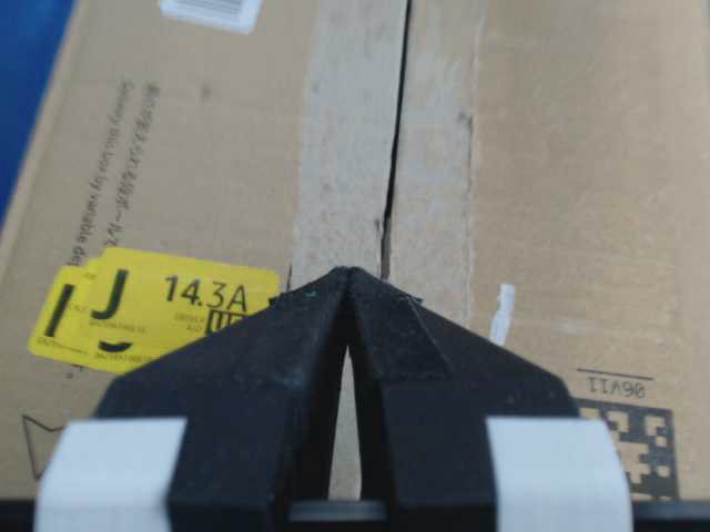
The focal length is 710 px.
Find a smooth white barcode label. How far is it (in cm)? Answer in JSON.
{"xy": [233, 16], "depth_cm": 22.4}
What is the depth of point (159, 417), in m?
0.07
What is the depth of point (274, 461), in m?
0.07
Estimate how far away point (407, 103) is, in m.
0.22
